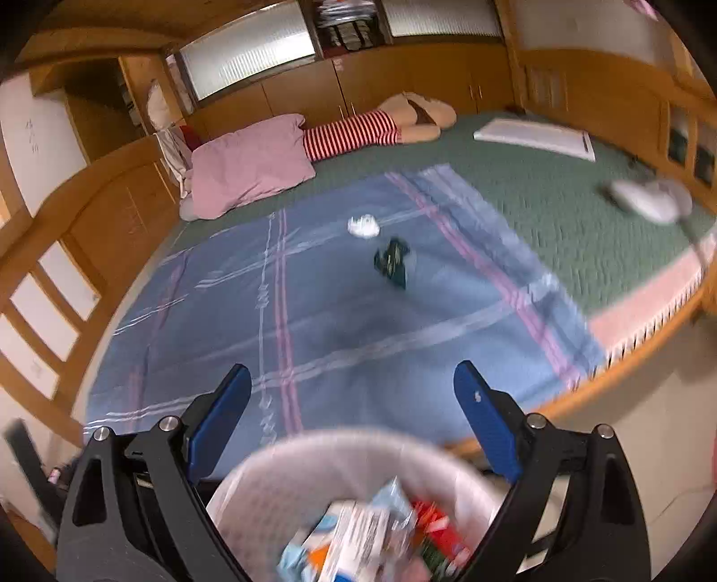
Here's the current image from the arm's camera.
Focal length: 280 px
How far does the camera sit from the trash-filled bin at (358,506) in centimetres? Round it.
21 cm
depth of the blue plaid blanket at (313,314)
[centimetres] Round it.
43 cm
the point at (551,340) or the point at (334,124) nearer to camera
The point at (551,340)
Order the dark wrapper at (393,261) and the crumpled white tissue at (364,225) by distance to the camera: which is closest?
The dark wrapper
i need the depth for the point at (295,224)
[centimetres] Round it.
67 cm
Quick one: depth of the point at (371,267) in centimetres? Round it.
47 cm
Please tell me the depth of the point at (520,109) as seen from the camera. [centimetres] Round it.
113 cm
